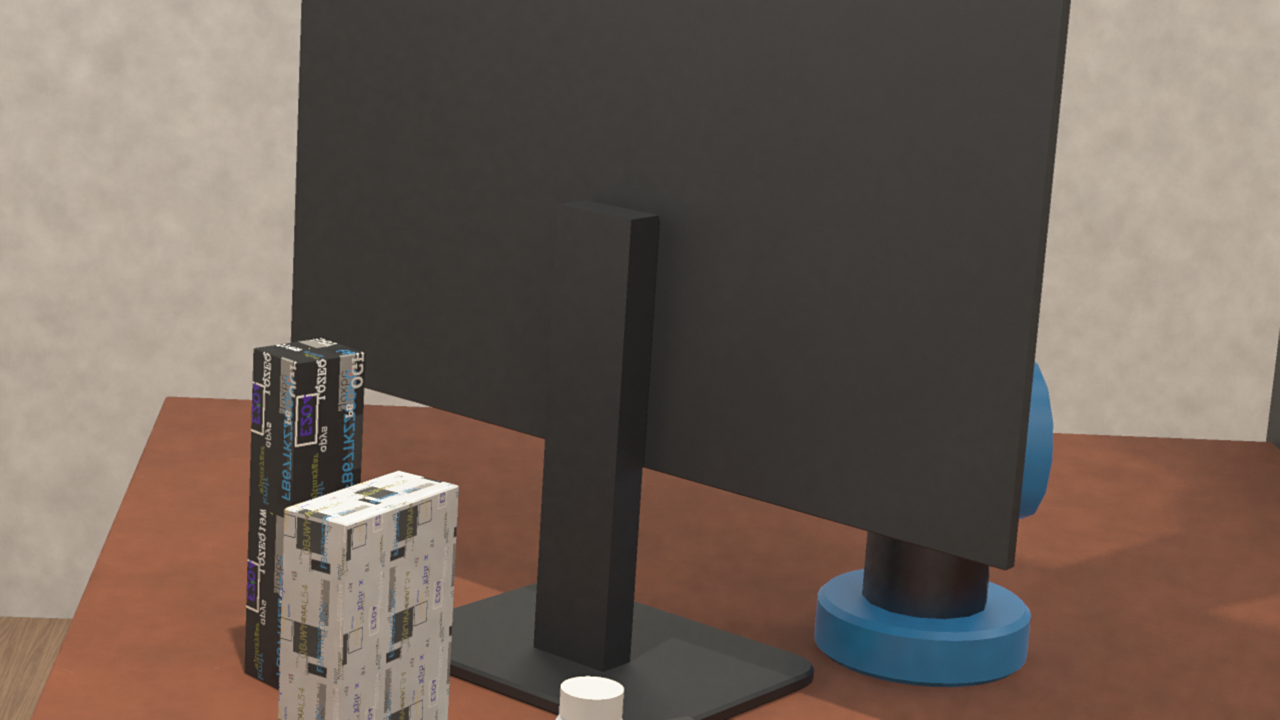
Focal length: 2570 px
- Quick one: depth of the monitor at (x=689, y=280)?
- approximately 1.46 m
- which is deeper the spot at pixel (x=349, y=396) or the spot at pixel (x=25, y=299)
- the spot at pixel (x=25, y=299)
- State how much farther from the camera the spot at pixel (x=477, y=462) is than the spot at pixel (x=549, y=688).
- approximately 0.49 m
- How far does the camera sit from the spot at pixel (x=843, y=563)?
- approximately 1.77 m
- Where along the depth axis is the spot at pixel (x=319, y=164), counting from the camera?
- approximately 1.64 m
- Please determine how far apart the spot at pixel (x=25, y=299) and the monitor at (x=689, y=280) are.
- approximately 2.31 m
- Guess how far the spot at pixel (x=994, y=402) is from the lens.
- approximately 1.34 m
- Measure the straight-line distance from the spot at pixel (x=843, y=563) to the spot at pixel (x=549, y=688).
- approximately 0.36 m
